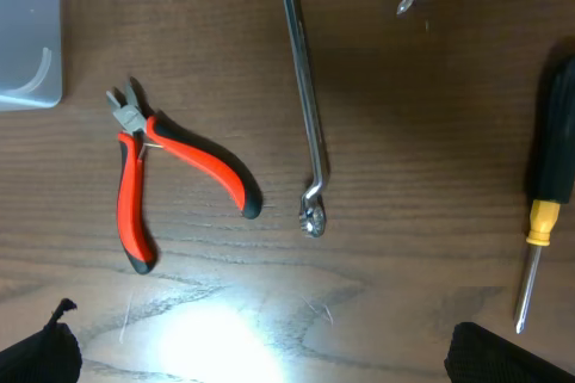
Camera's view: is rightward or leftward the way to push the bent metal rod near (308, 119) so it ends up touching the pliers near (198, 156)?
leftward
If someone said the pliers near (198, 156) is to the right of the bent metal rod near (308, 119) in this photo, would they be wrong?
yes
